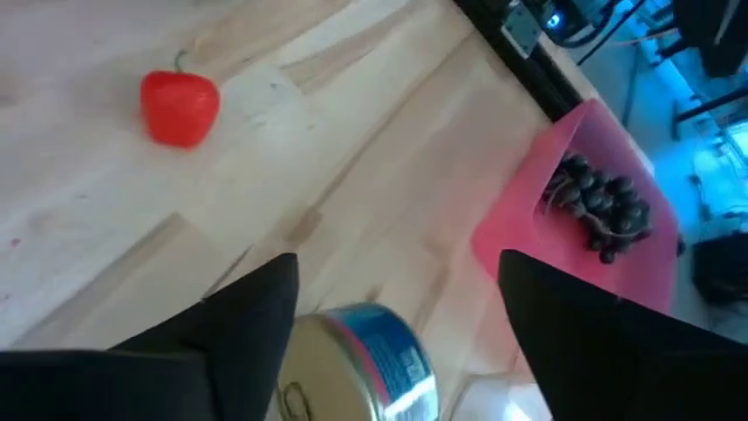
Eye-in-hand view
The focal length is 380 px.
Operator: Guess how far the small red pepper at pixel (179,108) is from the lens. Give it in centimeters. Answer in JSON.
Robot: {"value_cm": 20.3}
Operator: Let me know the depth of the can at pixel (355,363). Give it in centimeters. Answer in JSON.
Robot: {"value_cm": 15.5}
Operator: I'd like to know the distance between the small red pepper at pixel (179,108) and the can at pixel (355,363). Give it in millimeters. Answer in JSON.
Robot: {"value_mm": 159}
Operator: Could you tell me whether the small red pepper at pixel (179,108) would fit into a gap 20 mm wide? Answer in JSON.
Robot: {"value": false}
